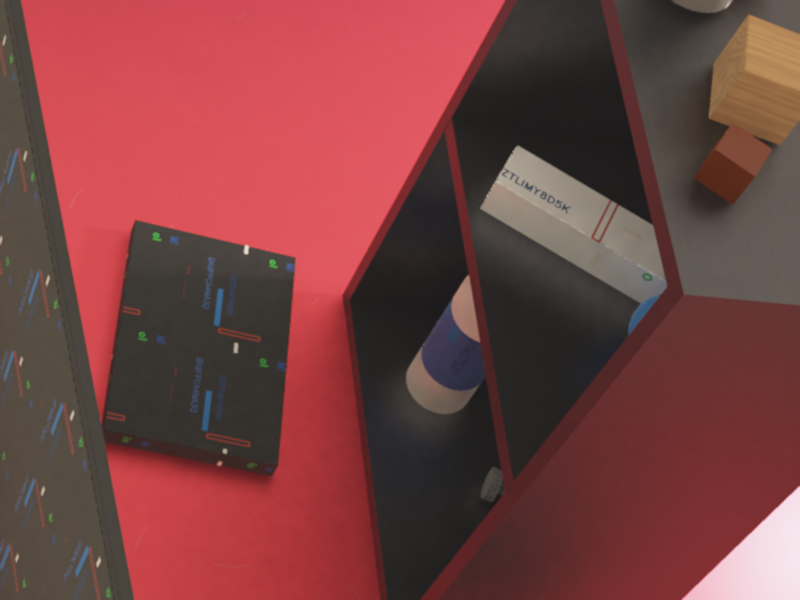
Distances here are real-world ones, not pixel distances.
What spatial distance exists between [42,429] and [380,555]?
0.503m

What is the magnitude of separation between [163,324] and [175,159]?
0.197 meters

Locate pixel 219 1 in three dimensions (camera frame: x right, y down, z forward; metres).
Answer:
(-0.177, -0.293, 1.876)

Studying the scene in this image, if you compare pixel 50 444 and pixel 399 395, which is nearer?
pixel 50 444

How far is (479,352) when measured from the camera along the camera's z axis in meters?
1.591

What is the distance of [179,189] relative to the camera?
173.2 centimetres

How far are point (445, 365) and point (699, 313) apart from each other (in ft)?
1.646

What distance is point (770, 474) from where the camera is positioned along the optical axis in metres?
1.332

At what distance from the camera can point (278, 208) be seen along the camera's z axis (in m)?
1.757

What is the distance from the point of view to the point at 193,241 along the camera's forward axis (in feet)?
5.509

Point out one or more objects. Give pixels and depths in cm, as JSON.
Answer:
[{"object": "block", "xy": [758, 81], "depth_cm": 117.5}, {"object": "cube", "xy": [733, 163], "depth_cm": 115.2}]

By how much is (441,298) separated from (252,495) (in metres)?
0.268

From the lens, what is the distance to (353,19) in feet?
6.311

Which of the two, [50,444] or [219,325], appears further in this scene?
[219,325]

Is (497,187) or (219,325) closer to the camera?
(497,187)

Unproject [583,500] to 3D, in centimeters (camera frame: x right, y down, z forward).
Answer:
(12.8, 13.9, 133.1)

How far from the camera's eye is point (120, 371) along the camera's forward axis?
1.581 metres

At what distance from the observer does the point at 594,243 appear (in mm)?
1436
